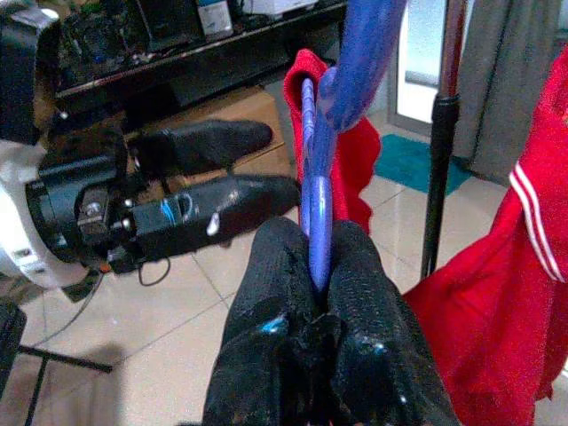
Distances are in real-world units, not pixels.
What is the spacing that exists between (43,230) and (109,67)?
3.571 feet

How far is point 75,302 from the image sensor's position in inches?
47.24

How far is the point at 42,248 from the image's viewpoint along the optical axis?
0.490 feet

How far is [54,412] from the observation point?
2.965ft

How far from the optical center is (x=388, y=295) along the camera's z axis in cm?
6.6

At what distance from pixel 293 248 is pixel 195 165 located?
130 millimetres

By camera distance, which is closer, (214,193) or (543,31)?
(214,193)

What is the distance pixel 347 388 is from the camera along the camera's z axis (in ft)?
0.19

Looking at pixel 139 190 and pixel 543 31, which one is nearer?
pixel 139 190

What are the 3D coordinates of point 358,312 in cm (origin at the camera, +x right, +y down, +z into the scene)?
(1.3, 1.8, 6.2)

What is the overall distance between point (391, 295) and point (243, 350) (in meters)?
0.03

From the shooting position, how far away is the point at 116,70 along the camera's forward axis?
103.6 cm

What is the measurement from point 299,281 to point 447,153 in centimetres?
45.8

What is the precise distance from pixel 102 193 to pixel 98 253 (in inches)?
1.09

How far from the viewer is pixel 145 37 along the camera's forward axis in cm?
111.8

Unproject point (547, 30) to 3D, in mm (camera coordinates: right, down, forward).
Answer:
(698, -471, 951)

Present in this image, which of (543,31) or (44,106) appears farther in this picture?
(543,31)

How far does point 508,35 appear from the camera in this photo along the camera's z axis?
1.04 m

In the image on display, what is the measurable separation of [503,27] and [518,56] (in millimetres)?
101

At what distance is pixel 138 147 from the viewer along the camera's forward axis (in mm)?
184

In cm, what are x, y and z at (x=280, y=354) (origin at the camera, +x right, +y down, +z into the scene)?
(-0.1, 2.3, 5.6)
